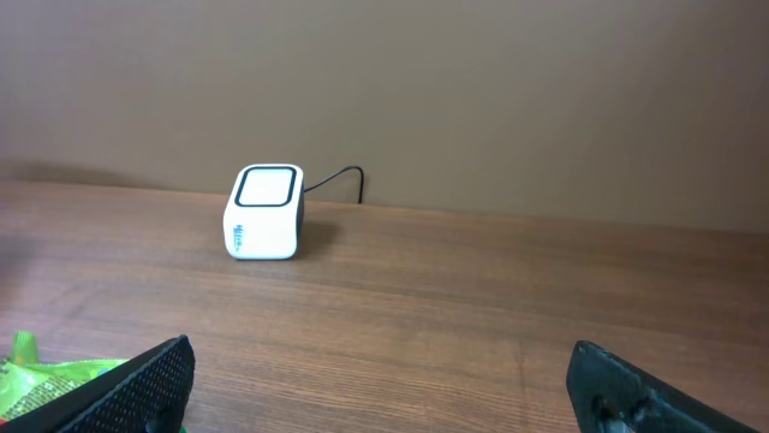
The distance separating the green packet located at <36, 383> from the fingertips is 12 inches.
